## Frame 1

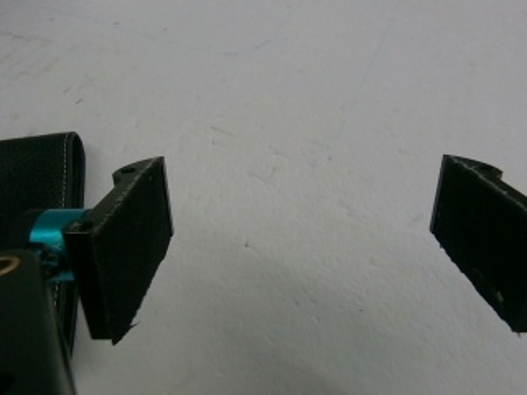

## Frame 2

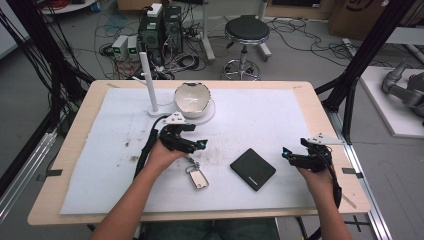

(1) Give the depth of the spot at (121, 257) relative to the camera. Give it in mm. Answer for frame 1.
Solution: 80 mm
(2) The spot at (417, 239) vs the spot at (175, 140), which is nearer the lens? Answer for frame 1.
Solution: the spot at (417, 239)
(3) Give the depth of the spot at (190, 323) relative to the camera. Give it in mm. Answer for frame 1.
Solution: 135 mm
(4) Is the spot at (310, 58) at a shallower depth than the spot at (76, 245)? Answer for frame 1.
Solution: no
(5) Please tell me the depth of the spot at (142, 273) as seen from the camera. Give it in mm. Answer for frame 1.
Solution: 90 mm
